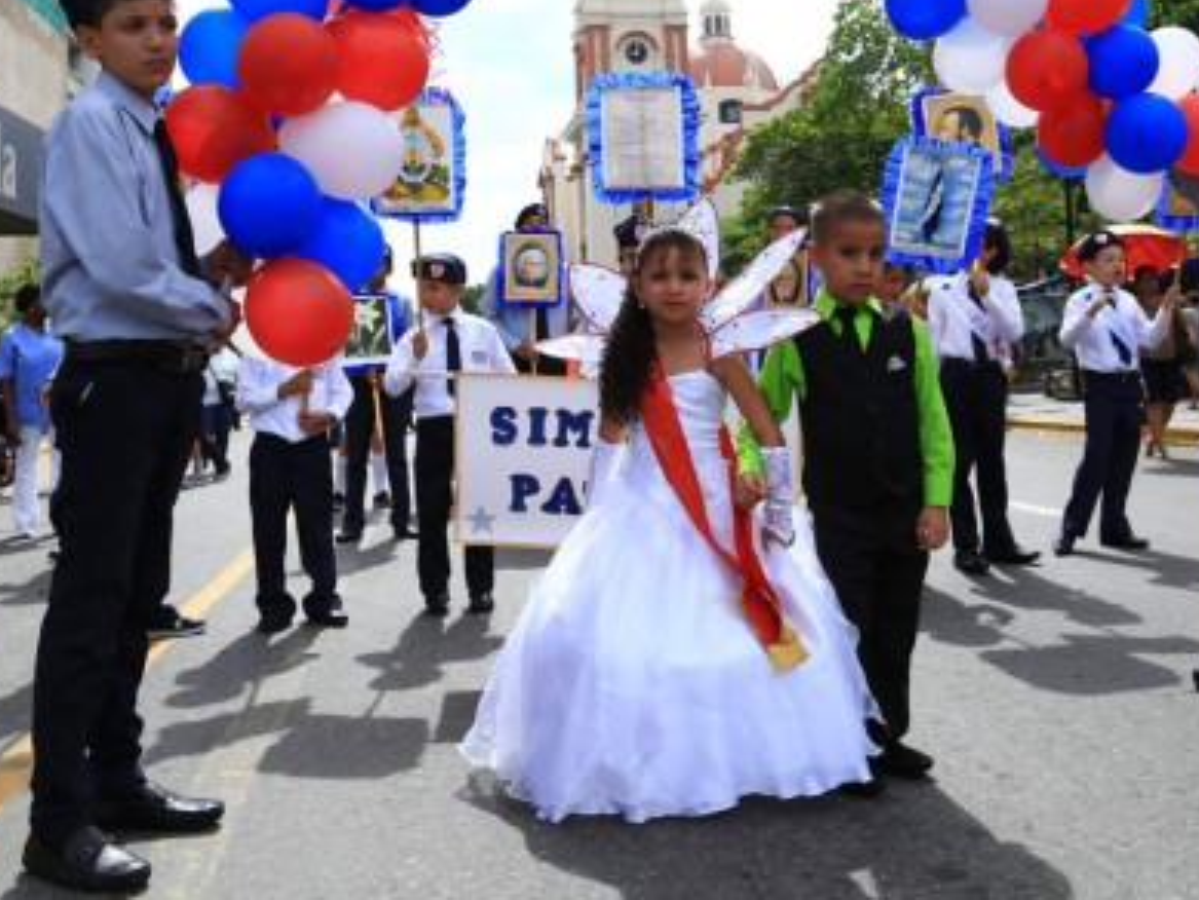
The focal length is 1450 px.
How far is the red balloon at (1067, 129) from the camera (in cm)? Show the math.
Edges: (1078, 93), (1078, 167)
True size ~ 26.8 cm
Size in pixels = 167 - 93 = 74 px
Distance = focal length * true size / size in pixels = 1450 * 26.8 / 74 = 525.1 cm
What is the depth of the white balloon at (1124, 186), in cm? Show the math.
Edges: (1084, 188), (1163, 188)
True size ~ 28.5 cm
Size in pixels = 1163 - 1084 = 79 px
Distance = focal length * true size / size in pixels = 1450 * 28.5 / 79 = 523.1 cm
